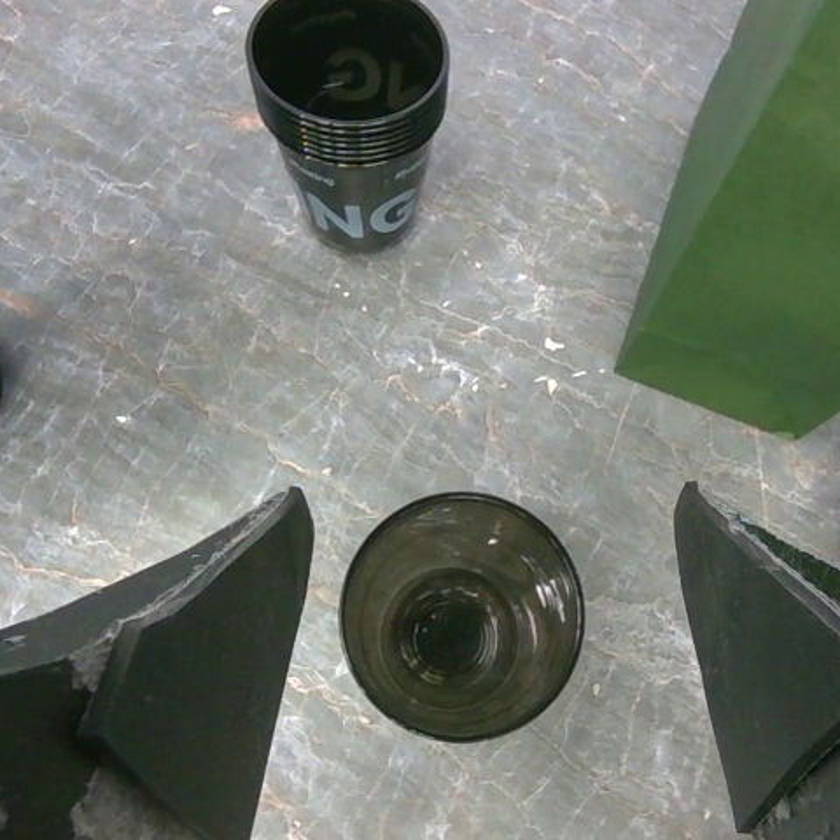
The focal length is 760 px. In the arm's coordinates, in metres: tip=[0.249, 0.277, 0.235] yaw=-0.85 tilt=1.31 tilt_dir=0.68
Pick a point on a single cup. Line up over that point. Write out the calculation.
Single cup: pixel (461, 613)
Where the gripper would land: (434, 651)
Offset right in the image ≈ 0.012 m
Offset up in the image ≈ 0.018 m
Image right, in the arm's axes = (cos(yaw), sin(yaw)) = (cos(-0.85), sin(-0.85)) = (0.660, -0.751)
Image up, in the arm's axes = (-sin(yaw), cos(yaw)) = (0.751, 0.660)
Move = offset right * image right + offset up * image up = 0.012 * (0.660, -0.751) + 0.018 * (0.751, 0.660) = (0.021, 0.003) m
New position = tip + move = (0.249, 0.277) + (0.021, 0.003) = (0.270, 0.280) m
Distance to move = sqrt(0.021^2 + 0.003^2) = 0.021 m
Lined up before the move (within 0.02 m)? 0.021 >= 0.02, so no
